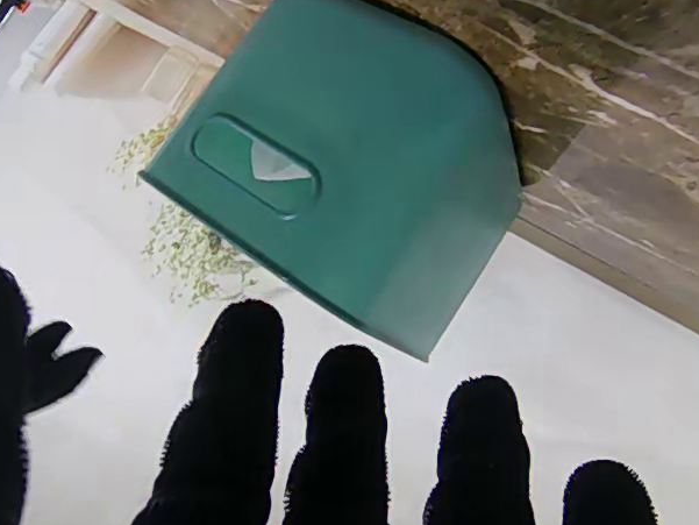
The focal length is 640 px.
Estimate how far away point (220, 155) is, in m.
0.330
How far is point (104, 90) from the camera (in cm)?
95.6
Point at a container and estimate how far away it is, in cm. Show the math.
Position in the image: (354, 157)
Opposite edges: (276, 276), (441, 35)
Apparent size = √((441 − 276)² + (276 − 35)²) = 292 px
True size ≈ 14.3 cm
Distance = focal length × true size / apparent size = 640 × 14.3 / 292 = 31.3 cm
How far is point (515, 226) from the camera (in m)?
0.593
